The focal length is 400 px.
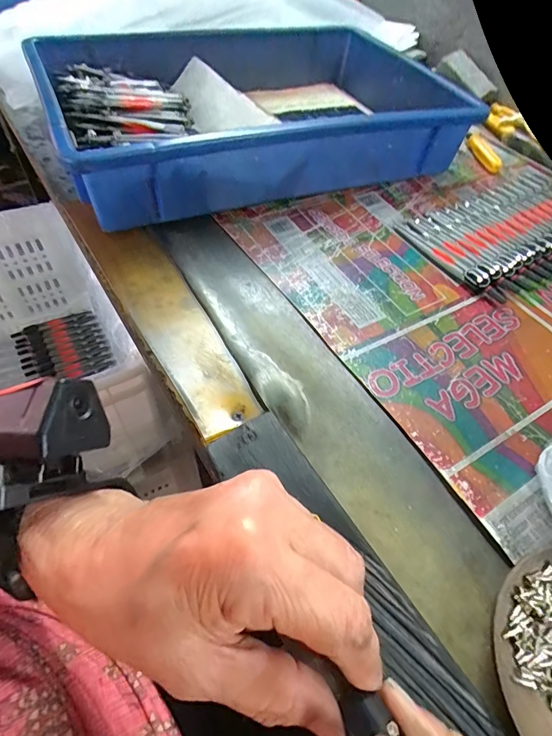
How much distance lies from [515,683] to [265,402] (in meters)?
0.187

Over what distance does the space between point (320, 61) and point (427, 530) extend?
2.028 feet

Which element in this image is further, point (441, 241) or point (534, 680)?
point (441, 241)

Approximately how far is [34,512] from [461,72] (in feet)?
2.332

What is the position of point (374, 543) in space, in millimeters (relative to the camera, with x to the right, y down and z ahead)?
(55, 97, 222)

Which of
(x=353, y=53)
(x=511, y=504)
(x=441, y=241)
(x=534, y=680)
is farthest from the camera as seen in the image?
(x=353, y=53)

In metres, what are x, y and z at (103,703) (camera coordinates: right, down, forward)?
(-0.094, 0.184, 0.220)

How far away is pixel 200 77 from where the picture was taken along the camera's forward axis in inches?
18.36

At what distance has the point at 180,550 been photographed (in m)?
0.122

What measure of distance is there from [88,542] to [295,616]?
0.251 feet

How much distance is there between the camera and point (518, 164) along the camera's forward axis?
1.672ft

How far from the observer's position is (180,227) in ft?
1.213

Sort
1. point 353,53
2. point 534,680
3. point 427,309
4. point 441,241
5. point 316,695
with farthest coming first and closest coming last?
point 353,53, point 441,241, point 427,309, point 534,680, point 316,695

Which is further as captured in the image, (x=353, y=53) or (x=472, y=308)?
(x=353, y=53)

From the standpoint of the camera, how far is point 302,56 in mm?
547

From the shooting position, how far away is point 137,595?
0.121 meters

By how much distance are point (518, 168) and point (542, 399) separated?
36.1cm

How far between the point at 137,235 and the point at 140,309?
0.093 m

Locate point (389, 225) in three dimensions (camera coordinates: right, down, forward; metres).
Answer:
(0.114, -0.144, 0.404)

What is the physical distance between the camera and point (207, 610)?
0.385 feet

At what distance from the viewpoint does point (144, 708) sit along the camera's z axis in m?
0.248

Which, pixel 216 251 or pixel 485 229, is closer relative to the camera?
pixel 216 251

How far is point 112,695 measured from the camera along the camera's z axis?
0.743 ft
